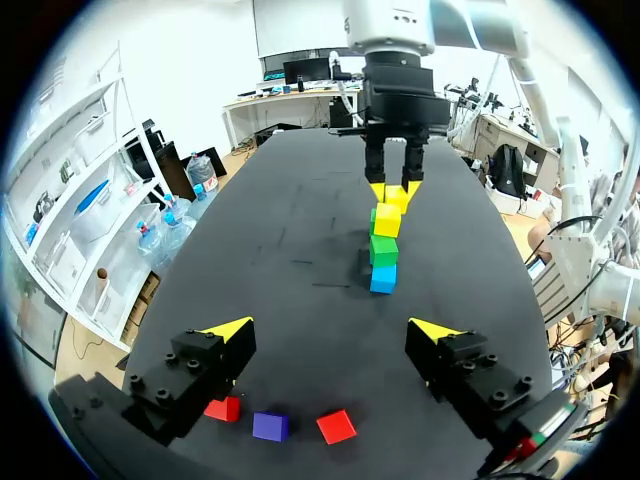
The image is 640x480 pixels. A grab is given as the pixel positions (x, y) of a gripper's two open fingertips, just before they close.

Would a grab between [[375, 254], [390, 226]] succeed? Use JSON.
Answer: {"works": false, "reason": "finger_hits_object"}

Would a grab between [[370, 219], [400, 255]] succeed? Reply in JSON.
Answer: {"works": true}

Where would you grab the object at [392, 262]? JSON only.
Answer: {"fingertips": [[362, 237], [404, 241]]}

